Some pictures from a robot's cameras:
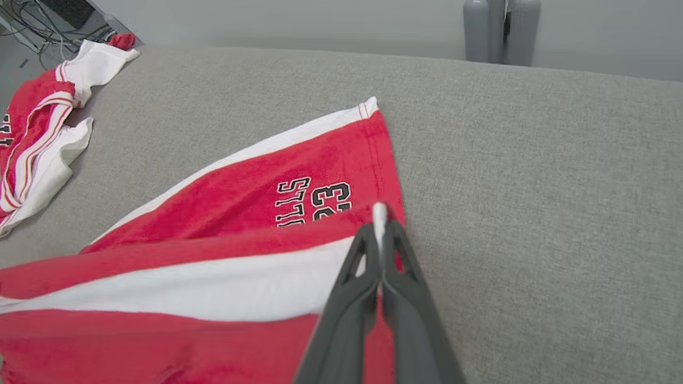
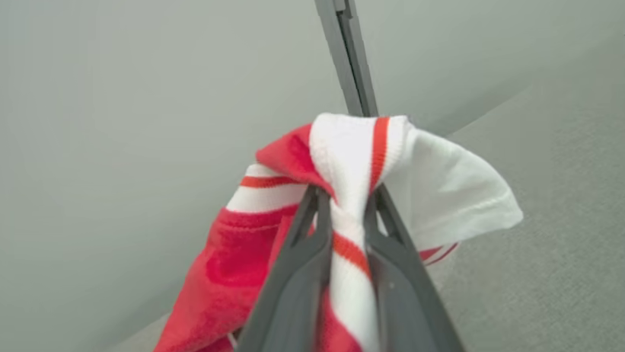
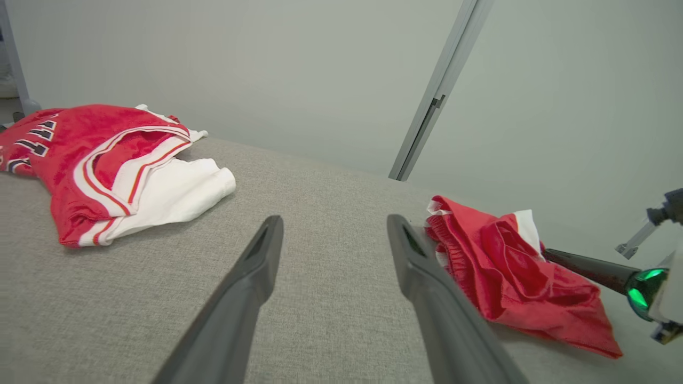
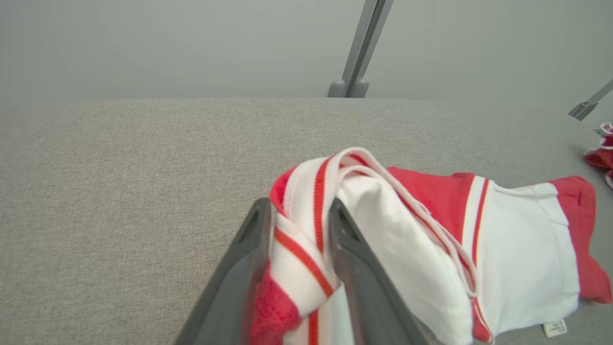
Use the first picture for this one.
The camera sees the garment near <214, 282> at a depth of 189 millimetres.
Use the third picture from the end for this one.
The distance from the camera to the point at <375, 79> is 712 millimetres.
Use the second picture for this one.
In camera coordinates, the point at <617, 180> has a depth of 360 millimetres.
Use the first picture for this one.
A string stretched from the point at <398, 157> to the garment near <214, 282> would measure 155 millimetres.
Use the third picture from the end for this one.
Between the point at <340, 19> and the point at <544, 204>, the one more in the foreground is the point at <544, 204>.
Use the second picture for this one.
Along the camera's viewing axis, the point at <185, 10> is 500 millimetres out.
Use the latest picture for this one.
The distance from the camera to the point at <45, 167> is 227 millimetres.
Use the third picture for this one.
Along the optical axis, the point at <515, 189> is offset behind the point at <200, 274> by 644 millimetres.
